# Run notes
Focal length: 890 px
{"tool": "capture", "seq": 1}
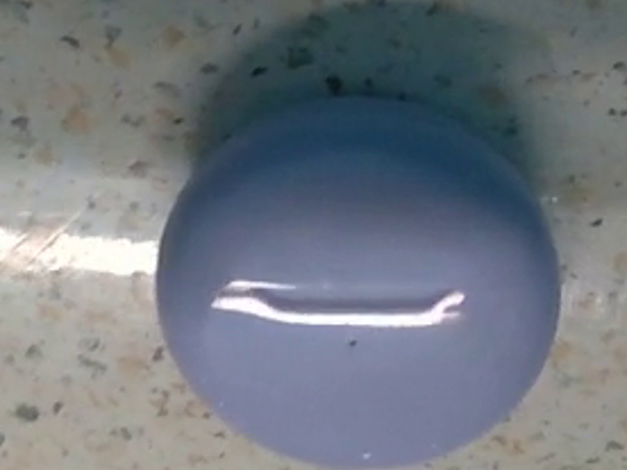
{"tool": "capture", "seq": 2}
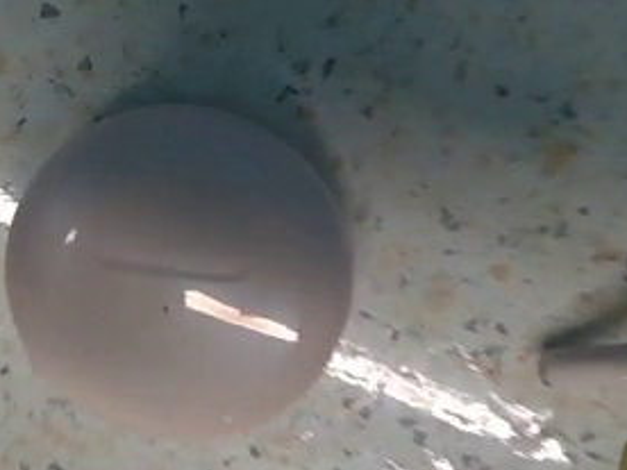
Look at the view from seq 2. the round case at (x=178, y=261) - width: 49 millimetres
